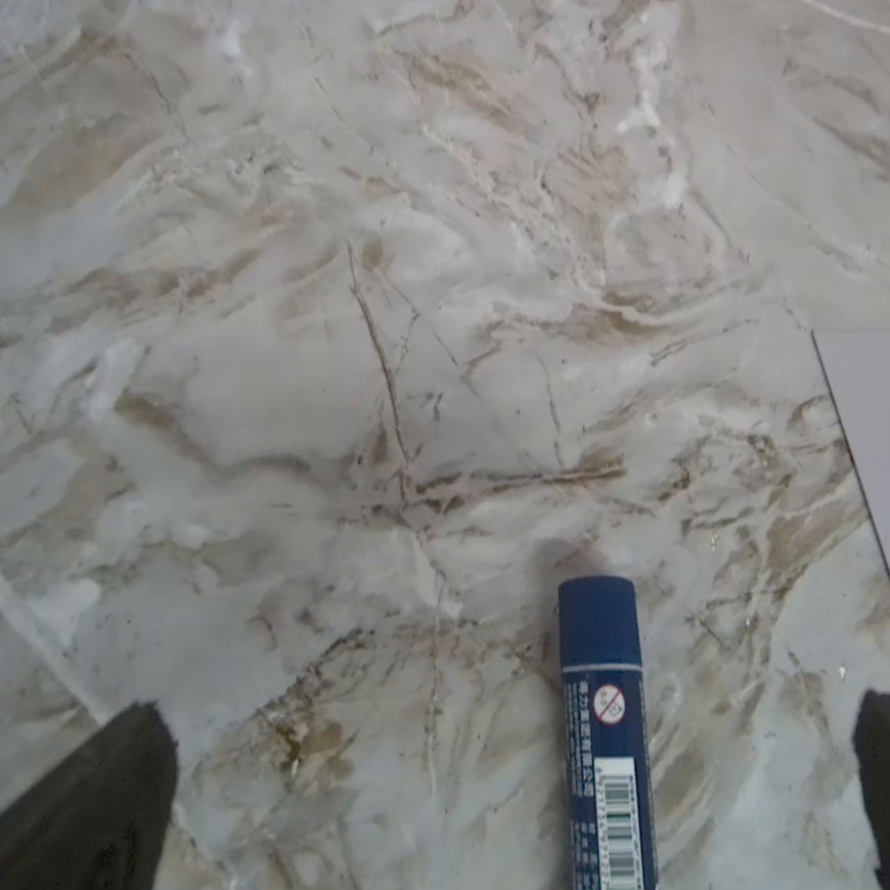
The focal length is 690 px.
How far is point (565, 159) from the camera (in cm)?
32.5
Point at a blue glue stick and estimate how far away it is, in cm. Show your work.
Location: (615, 870)
Endpoints: (566, 757), (646, 754)
Span in pixels = sqrt((646 - 566)^2 + (757 - 754)^2) = 80 px
Real span: about 2.3 cm
Distance = focal length * real span / span in pixels = 690 * 2.3 / 80 = 19.8 cm
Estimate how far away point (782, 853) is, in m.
0.215
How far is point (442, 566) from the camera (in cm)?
23.4
